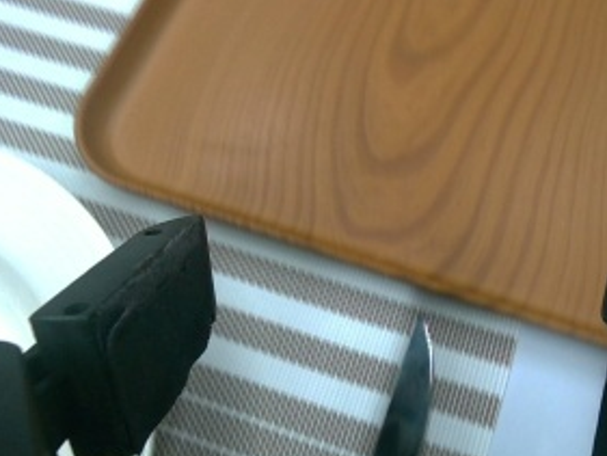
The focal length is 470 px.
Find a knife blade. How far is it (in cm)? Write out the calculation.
Position in the image: (402, 424)
Edges: (386, 415), (427, 427)
Span in pixels = √((427 - 386)² + (427 - 415)²) = 43 px
Physical span ≈ 1.5 cm
Depth = focal length · physical span / span in pixels = 470 · 1.5 / 43 = 16.4 cm
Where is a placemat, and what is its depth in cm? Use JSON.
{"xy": [275, 364], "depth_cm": 17.1}
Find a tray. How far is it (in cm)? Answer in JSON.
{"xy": [437, 137], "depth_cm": 19.7}
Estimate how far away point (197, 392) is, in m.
0.168
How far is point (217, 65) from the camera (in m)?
0.208
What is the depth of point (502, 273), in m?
0.178
